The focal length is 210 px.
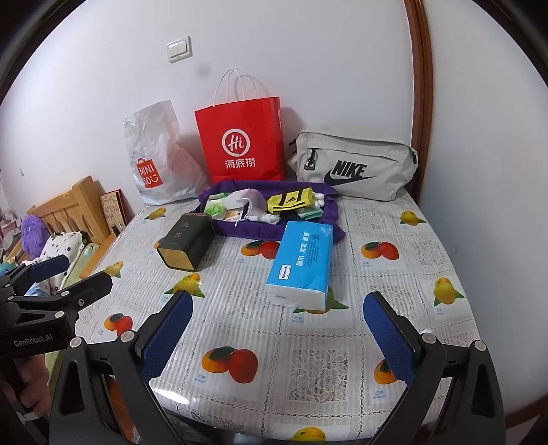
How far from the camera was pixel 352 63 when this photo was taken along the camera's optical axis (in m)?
0.478

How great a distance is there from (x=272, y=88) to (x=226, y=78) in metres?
0.159

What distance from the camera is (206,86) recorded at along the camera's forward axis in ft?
1.808

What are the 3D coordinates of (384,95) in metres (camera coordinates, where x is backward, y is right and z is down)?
(-0.529, 0.352, -0.458)

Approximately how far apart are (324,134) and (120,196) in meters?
0.953

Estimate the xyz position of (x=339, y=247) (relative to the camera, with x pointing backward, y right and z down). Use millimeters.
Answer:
(-418, 125, 29)

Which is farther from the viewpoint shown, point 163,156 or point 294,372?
point 163,156

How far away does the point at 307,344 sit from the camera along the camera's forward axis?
27.0 cm

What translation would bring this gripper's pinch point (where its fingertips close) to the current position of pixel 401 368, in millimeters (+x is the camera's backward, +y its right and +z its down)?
(66, 50, 19)

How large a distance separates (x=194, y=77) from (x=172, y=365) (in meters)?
0.791

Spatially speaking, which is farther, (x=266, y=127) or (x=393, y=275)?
(x=266, y=127)

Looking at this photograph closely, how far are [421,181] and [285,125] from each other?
1.752ft

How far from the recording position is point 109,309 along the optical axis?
1.050ft

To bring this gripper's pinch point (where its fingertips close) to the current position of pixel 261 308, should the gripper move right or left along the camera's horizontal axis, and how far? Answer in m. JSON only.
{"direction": "left", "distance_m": 0.029}

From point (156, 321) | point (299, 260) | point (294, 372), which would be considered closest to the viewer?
point (156, 321)

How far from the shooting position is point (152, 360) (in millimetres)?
62

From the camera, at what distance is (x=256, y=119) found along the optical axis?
0.507 meters

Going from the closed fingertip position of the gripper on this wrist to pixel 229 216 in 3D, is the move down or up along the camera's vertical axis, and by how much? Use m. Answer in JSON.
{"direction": "up", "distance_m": 0.078}

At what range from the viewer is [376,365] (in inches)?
8.94

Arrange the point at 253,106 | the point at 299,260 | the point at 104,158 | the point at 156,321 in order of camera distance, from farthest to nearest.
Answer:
1. the point at 104,158
2. the point at 253,106
3. the point at 299,260
4. the point at 156,321

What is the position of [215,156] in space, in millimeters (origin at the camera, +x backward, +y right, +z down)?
(-592, -190, -233)

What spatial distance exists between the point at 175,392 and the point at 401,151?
73.3 centimetres

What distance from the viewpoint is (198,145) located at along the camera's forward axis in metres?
0.683

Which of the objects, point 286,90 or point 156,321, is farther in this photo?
point 286,90

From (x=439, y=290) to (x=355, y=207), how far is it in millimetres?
301

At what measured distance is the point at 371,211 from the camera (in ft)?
1.658

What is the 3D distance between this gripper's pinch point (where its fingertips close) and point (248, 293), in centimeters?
24.0
